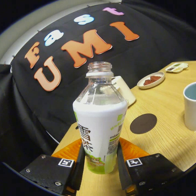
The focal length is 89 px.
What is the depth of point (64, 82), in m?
0.681
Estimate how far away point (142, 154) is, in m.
0.081
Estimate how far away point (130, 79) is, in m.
0.642
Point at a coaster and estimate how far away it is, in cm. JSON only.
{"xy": [143, 123], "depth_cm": 25.8}
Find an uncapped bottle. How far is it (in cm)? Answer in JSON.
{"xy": [100, 128], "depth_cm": 8.1}
